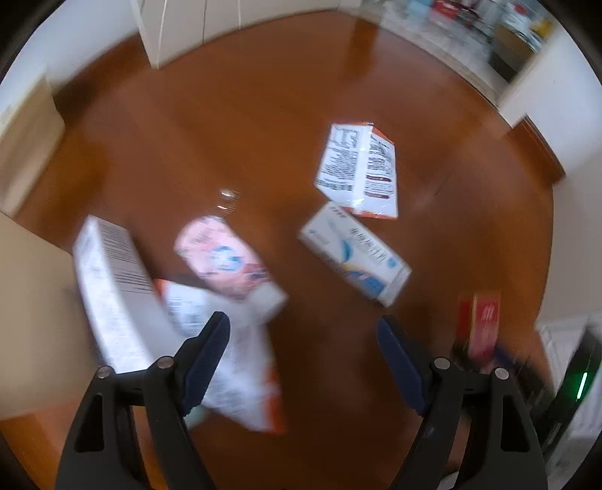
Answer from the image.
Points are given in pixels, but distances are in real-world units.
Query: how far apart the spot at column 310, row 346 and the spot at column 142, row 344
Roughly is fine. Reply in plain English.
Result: The distance from the spot at column 310, row 346 to the spot at column 142, row 344 is 152 millimeters.
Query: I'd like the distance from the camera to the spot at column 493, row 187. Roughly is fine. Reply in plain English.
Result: The distance between the lens and the spot at column 493, row 187 is 301 millimeters.
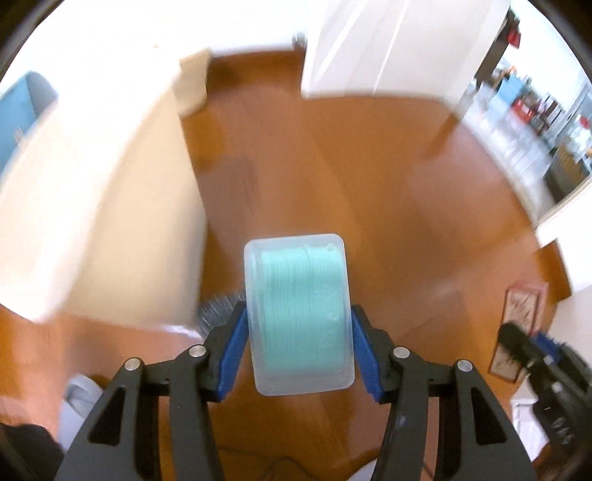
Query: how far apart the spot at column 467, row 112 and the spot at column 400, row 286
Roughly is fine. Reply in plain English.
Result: The distance from the spot at column 467, row 112 to the spot at column 400, row 286 is 1163 millimeters.
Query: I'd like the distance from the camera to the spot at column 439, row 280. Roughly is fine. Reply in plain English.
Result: The distance between the lens and the spot at column 439, row 280 is 371 millimeters.
